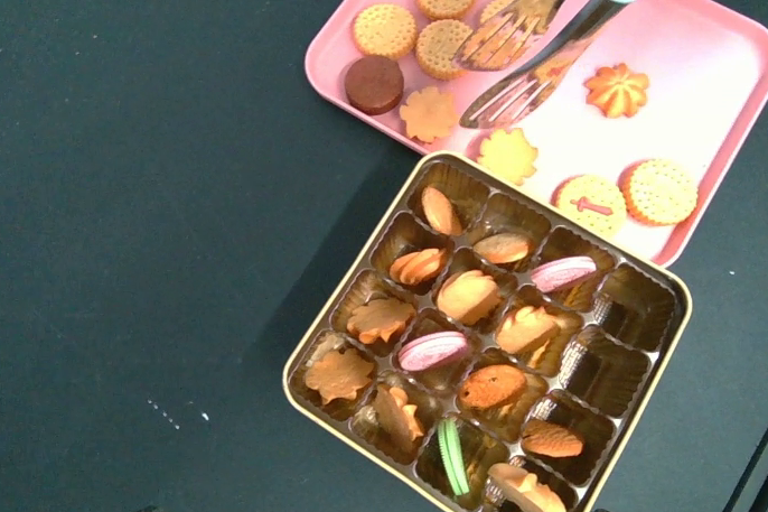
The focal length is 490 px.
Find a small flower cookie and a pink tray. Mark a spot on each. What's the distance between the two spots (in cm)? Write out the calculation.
Small flower cookie: at (618, 85), depth ≈ 35.1 cm
Pink tray: at (706, 54), depth ≈ 36.3 cm
Offset in the image plane ≈ 7.9 cm
Depth offset = 36.3 - 35.1 = 1.2 cm
Total distance = √(offset in the image plane² + depth offset²) = √(7.9² + 1.2²) = 8.0 cm
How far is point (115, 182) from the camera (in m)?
0.370
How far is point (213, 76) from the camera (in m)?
0.384
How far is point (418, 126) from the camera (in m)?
0.349
